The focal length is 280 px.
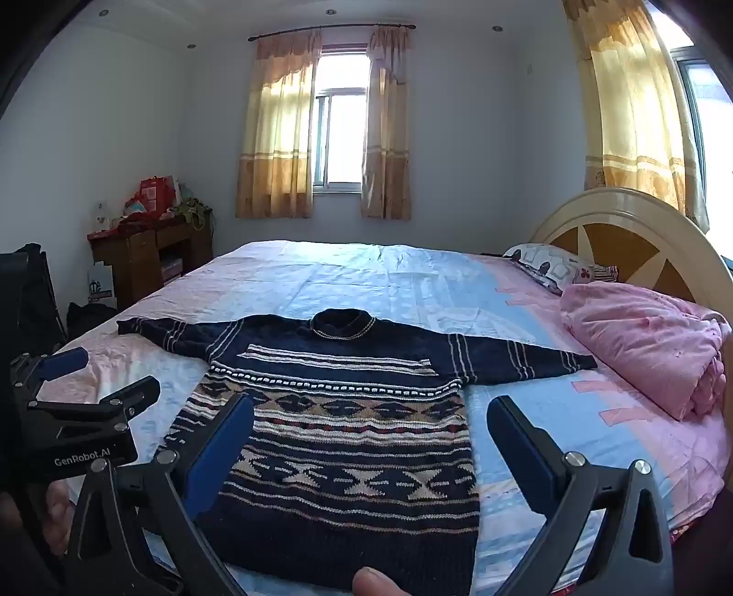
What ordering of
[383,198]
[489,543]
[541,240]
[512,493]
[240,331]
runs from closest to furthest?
[489,543]
[512,493]
[240,331]
[541,240]
[383,198]

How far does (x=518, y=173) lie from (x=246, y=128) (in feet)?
7.931

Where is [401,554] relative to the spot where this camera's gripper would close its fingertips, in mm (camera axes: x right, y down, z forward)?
(31, 202, 77)

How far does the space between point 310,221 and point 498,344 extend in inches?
82.06

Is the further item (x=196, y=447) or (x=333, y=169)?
(x=333, y=169)

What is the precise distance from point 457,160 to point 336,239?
1255 millimetres

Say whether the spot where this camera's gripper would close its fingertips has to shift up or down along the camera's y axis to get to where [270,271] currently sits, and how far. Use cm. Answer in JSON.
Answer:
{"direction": "up", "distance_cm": 21.0}

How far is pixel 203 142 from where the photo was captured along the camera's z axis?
6.708ft

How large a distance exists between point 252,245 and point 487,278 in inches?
49.79

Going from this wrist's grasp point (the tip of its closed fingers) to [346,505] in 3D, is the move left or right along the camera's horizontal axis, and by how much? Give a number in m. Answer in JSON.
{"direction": "left", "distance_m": 0.027}

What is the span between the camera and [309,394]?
0.441 meters

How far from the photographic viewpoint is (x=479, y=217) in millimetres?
2198

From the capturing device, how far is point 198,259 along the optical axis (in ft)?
7.323

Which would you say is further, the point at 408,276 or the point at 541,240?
the point at 541,240

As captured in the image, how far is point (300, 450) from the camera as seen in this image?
0.331 m

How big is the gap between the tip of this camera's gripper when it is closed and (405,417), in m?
0.297

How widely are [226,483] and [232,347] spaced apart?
34.1 cm

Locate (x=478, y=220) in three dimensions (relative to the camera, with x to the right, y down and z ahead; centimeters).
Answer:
(93.0, -81.8, 220.9)

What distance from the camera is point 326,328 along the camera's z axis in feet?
2.089

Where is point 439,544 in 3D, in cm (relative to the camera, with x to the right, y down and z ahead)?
(7.2, 23.7, 21.5)

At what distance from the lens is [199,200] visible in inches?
89.03

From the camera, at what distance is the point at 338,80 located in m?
1.848

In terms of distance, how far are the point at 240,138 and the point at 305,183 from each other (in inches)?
33.73

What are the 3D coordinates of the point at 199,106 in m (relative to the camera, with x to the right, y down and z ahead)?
(-1.742, -2.151, 1.883)

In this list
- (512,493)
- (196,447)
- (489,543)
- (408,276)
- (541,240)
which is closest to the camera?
(196,447)

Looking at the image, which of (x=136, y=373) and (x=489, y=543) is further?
(x=136, y=373)

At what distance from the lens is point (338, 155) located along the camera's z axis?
7.078ft
